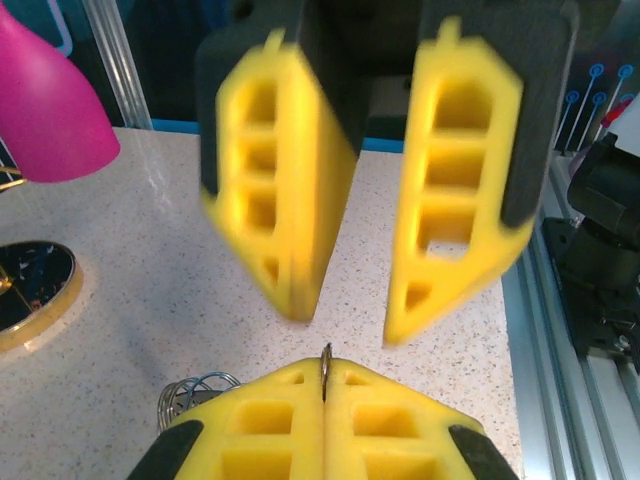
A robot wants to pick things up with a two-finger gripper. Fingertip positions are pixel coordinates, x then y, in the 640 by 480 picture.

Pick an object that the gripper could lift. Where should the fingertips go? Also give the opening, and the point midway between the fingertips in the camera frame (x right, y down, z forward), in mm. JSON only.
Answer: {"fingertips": [[186, 370], [188, 420]], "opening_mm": 46, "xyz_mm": [-108, 126, 315]}

